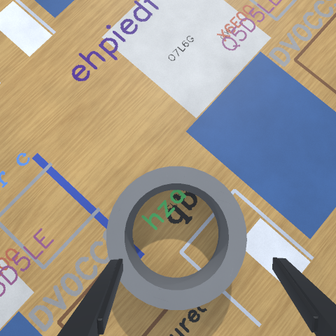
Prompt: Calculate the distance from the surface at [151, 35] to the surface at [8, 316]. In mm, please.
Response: 285 millimeters

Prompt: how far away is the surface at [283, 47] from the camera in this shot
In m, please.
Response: 0.295 meters

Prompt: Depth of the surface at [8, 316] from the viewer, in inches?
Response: 10.0 inches

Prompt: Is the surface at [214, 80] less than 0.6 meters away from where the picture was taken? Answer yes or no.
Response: yes

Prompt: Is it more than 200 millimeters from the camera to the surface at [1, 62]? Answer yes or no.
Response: yes

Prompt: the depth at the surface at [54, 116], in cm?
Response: 28.5 centimeters

